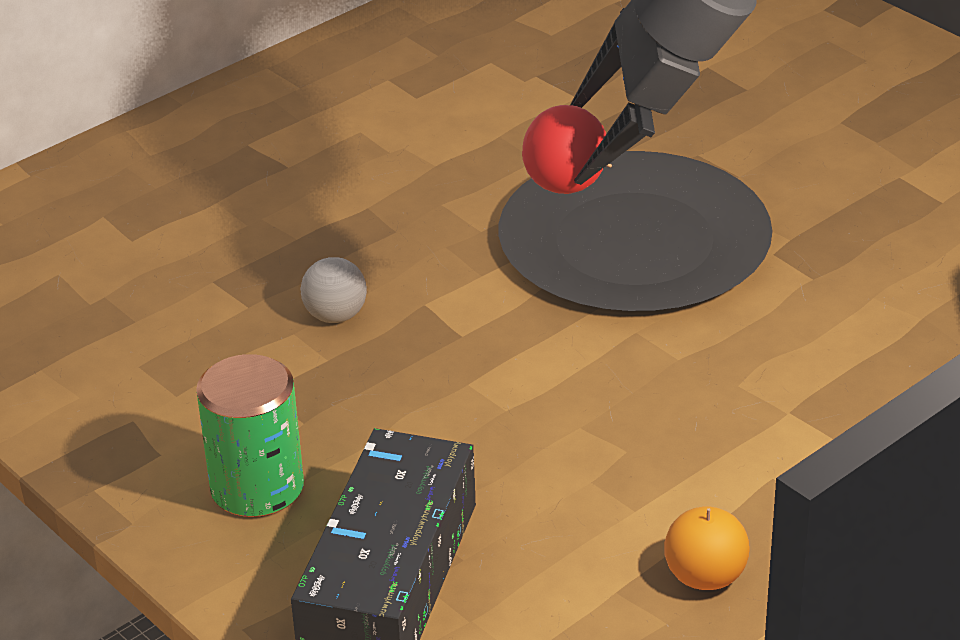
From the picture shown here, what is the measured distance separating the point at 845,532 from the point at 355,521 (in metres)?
0.688

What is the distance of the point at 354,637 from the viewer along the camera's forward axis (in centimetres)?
159.7

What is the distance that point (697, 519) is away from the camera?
1.653 m

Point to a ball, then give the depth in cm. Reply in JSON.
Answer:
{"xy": [333, 290], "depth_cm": 190.4}

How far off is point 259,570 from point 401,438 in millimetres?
147

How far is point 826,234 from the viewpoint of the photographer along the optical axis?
6.641 feet

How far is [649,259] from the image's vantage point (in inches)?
78.55

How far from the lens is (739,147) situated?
213.8 centimetres

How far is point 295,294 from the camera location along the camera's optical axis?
197.6 cm

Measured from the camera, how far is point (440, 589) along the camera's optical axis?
1.682 m

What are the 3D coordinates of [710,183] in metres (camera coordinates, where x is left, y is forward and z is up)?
(-0.212, 2.071, 0.126)

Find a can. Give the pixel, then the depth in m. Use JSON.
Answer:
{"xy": [250, 435], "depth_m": 1.695}

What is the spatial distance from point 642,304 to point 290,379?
360 mm

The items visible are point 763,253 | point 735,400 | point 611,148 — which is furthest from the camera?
point 763,253

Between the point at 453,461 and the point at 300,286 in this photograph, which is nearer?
the point at 453,461

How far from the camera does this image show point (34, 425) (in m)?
1.846

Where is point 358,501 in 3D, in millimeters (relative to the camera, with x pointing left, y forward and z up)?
(90, 1668, -135)

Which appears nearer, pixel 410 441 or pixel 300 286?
pixel 410 441

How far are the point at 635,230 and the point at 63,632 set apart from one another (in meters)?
0.879
